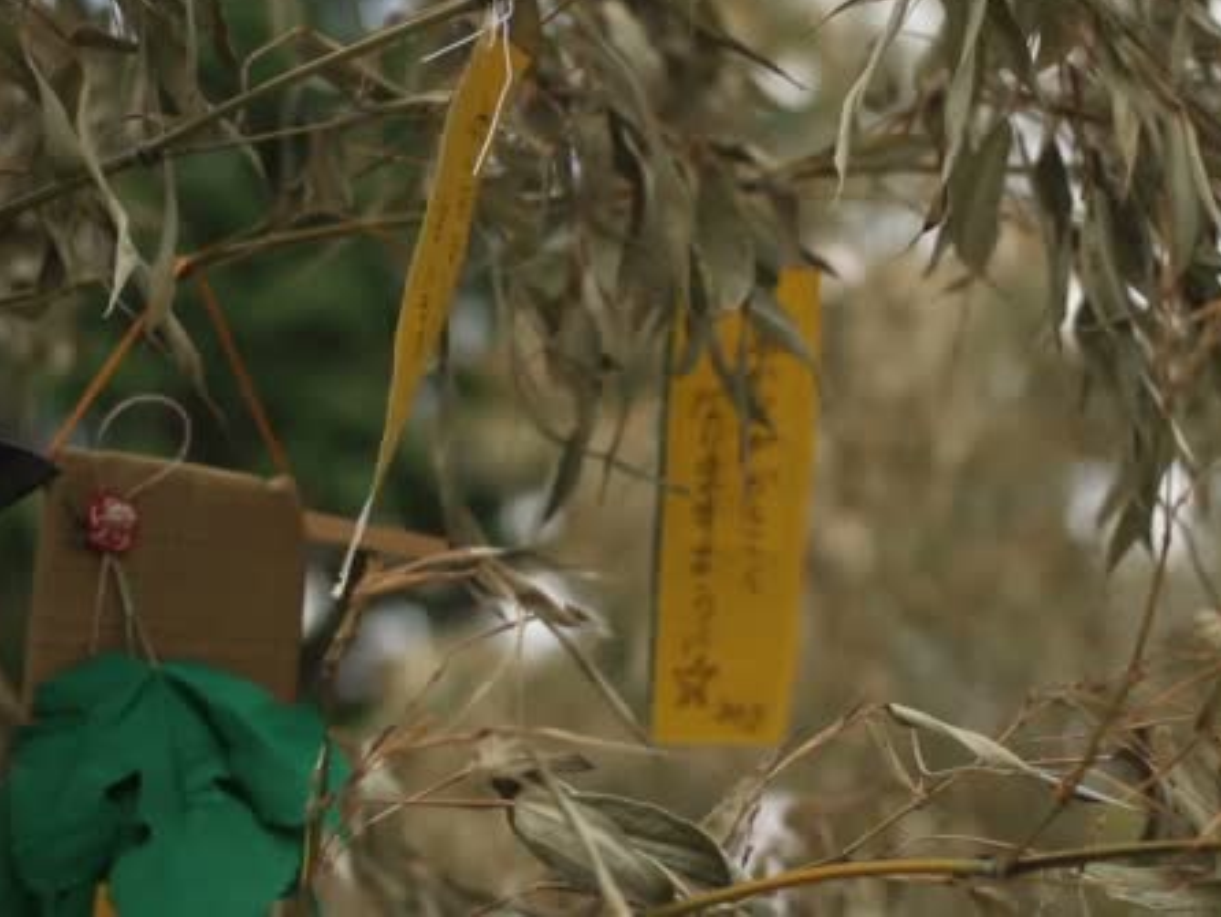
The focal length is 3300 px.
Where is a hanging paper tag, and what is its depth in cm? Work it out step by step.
Position in the image: (442, 244)
Endpoints: (343, 584), (502, 36)
Apparent span = √((502 − 343)² + (584 − 36)²) = 571 px
Physical span ≈ 17.1 cm
Distance from the camera = focal length × physical span ÷ apparent span = 3300 × 17.1 ÷ 571 = 98.8 cm
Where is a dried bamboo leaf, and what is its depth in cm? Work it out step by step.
Position in the image: (88, 160)
Endpoints: (26, 56), (119, 302)
Apparent span = √((119 − 26)² + (302 − 56)²) = 263 px
Physical span ≈ 8.0 cm
Distance from the camera = focal length × physical span ÷ apparent span = 3300 × 8.0 ÷ 263 = 100.4 cm
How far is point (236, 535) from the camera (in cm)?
116.2
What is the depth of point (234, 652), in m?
1.160
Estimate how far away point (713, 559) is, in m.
1.346
